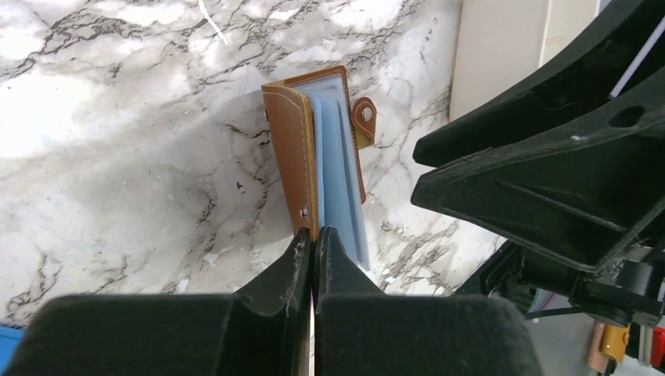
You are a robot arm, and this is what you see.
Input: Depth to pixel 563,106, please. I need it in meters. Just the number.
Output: 0.154
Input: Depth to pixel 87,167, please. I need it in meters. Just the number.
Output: 0.160
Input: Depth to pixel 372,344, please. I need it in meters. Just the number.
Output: 0.031
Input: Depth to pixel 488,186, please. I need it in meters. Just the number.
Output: 0.142
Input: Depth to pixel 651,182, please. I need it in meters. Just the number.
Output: 0.119
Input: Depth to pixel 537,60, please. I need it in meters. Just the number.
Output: 0.253
